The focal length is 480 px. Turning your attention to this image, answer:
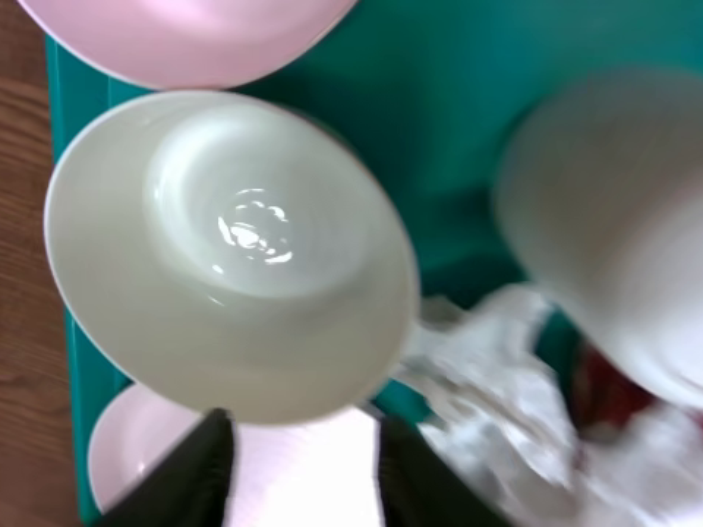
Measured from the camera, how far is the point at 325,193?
0.17 metres

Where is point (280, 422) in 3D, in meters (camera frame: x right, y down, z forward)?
(-0.026, 0.057, 0.169)

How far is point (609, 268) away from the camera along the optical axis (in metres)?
0.10

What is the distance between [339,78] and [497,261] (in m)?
0.09

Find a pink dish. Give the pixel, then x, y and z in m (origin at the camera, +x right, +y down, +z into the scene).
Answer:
(189,22), at (-0.056, -0.084, 0.160)

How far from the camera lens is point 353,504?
9.42 inches

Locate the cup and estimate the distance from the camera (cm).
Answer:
(651, 233), 9.3 cm

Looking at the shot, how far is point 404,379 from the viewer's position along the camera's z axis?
0.595ft

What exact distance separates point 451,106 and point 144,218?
0.12m

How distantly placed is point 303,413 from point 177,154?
104mm

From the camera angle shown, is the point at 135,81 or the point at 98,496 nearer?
the point at 135,81

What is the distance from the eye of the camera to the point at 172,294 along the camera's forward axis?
0.18 metres

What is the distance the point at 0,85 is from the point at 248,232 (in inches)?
4.79

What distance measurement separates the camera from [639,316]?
0.320 ft

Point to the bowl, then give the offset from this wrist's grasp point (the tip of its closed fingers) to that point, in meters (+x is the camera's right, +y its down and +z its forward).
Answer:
(233, 256), offset (-0.038, -0.037, 0.095)

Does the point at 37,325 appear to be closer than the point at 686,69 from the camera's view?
No

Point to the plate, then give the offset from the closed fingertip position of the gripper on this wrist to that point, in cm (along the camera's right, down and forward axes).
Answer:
(293, 469), offset (-1.9, 6.9, 14.0)

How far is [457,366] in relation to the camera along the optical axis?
16.8cm

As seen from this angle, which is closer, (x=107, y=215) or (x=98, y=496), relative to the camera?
(x=107, y=215)

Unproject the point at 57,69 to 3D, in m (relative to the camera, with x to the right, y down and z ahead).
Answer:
(-0.106, -0.070, 0.162)

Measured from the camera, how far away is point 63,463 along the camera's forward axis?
0.896ft
